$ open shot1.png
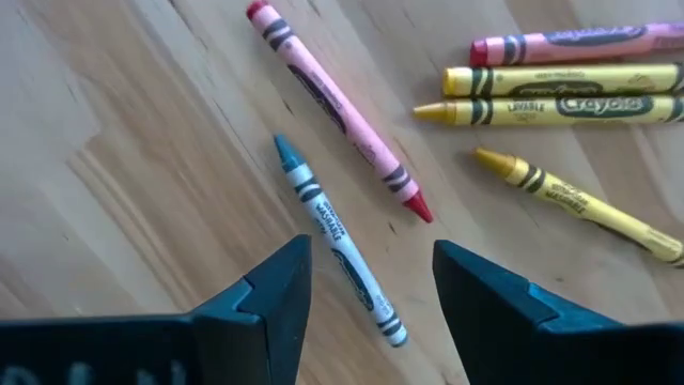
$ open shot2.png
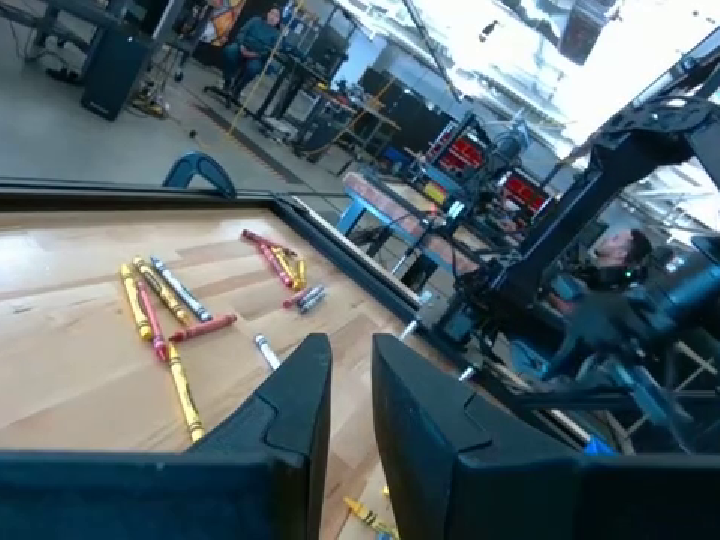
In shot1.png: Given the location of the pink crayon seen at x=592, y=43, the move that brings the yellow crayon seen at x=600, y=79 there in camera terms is 3 millimeters left, 11 millimeters up and 1 millimeter back.
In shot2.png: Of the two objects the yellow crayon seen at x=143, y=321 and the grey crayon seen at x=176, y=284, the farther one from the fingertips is the grey crayon.
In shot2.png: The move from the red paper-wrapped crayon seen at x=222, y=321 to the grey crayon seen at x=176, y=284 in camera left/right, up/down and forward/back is 43 millimeters left, 35 millimeters up and 1 millimeter forward.
